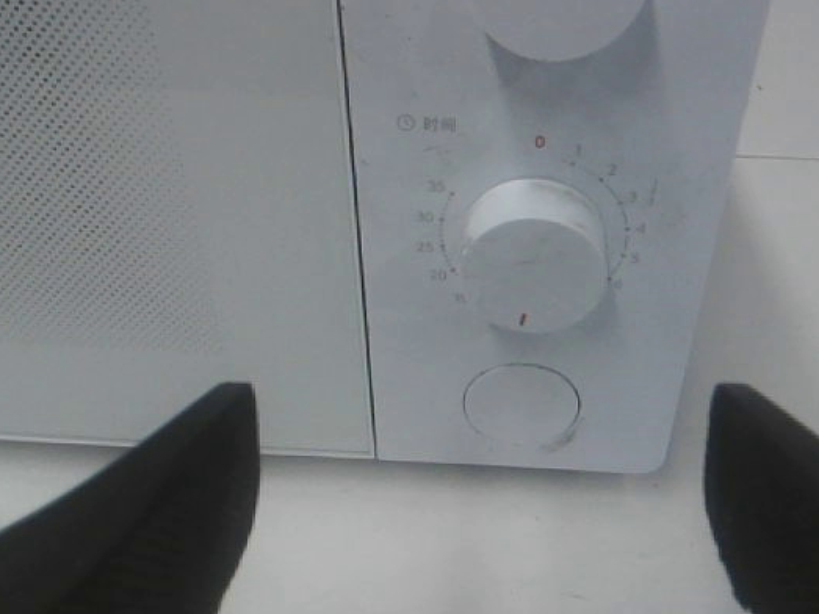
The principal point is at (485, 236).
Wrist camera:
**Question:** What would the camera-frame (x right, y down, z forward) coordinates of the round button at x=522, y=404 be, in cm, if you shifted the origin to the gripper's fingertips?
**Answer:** (1.1, 2.1, 11.8)

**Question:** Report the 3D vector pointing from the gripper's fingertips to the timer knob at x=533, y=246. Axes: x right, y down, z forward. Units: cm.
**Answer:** (1.1, -2.8, 6.5)

